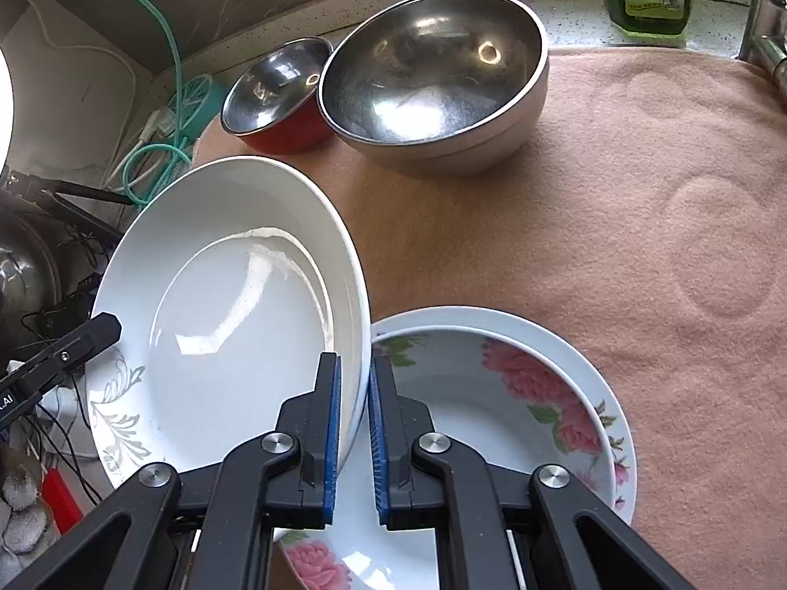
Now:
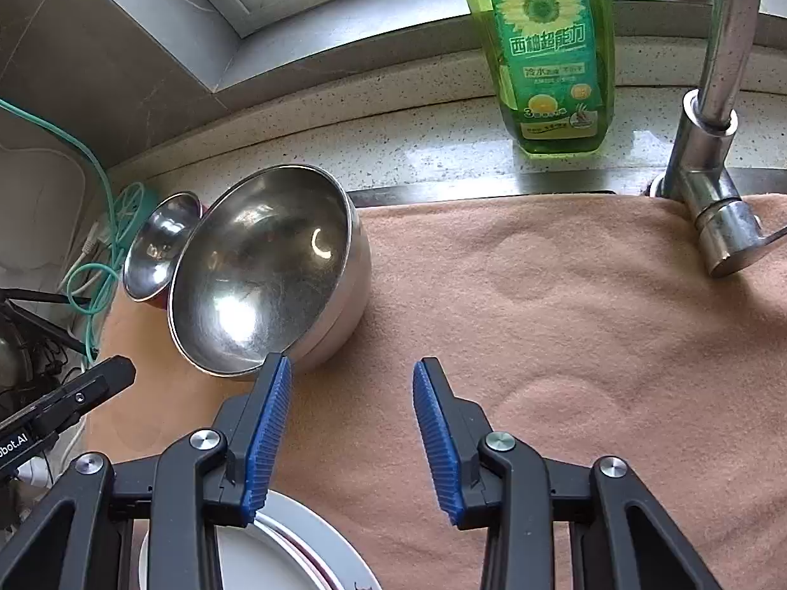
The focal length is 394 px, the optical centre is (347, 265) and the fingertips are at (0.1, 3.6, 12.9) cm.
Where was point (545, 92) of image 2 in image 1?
out of view
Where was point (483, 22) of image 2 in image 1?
out of view
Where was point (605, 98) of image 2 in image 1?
out of view
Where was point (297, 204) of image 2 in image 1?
[464, 22]
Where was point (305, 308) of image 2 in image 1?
[487, 100]
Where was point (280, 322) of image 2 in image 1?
[460, 115]
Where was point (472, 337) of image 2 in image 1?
[633, 142]
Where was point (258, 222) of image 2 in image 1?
[423, 36]
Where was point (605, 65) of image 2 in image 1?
out of view
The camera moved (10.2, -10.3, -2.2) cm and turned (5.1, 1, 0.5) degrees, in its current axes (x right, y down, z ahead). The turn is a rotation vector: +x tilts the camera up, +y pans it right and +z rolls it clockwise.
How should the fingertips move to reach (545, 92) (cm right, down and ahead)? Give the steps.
In image 1: out of view, so can't triangulate
Depth ≈ 21.6 cm
Right of the camera ≈ 13.0 cm
Down from the camera ≈ -11.4 cm
Offset = (right, down, depth) − fingertips = (13.0, -11.4, 21.6) − (0.1, 3.6, 12.9) = (12.9, -15.0, 8.7) cm
Between the fingers? no
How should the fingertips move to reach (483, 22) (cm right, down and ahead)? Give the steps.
In image 1: out of view, so can't triangulate
Depth ≈ 18.9 cm
Right of the camera ≈ 8.0 cm
Down from the camera ≈ -14.3 cm
Offset = (right, down, depth) − fingertips = (8.0, -14.3, 18.9) − (0.1, 3.6, 12.9) = (7.9, -17.9, 6.0) cm
Between the fingers? no
